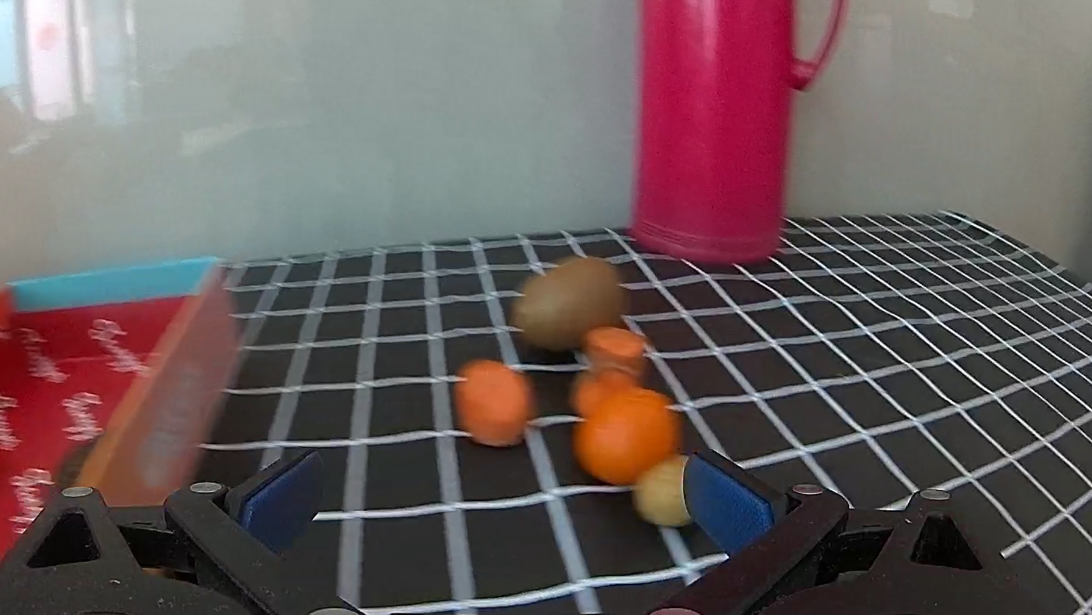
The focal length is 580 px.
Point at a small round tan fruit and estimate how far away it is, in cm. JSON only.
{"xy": [659, 491], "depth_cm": 19.5}
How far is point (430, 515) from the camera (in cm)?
21.4
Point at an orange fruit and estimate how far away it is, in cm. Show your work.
Location: (632, 431)
Endpoints: (582, 467), (670, 406)
Span in the image = sqrt((670 - 582)^2 + (467 - 406)^2) = 107 px
Real span ≈ 4.2 cm
Distance from the camera = focal length * real span / span in the image = 580 * 4.2 / 107 = 22.8 cm
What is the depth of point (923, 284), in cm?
39.4
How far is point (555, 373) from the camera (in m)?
0.302
